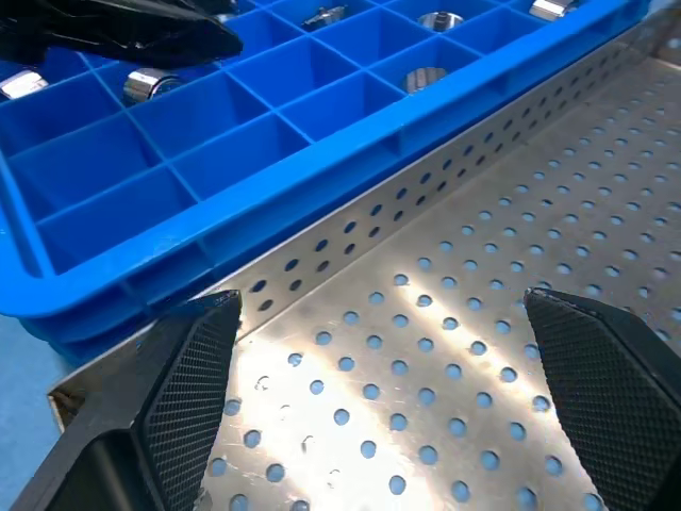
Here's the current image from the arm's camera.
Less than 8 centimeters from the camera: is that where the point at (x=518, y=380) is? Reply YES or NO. NO
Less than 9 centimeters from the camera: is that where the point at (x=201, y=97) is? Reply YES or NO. NO
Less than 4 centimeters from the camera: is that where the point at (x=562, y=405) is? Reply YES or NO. NO
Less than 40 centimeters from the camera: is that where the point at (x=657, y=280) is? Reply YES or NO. YES
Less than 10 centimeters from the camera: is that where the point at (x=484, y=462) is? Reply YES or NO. NO
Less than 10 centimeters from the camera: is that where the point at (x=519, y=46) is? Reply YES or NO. NO
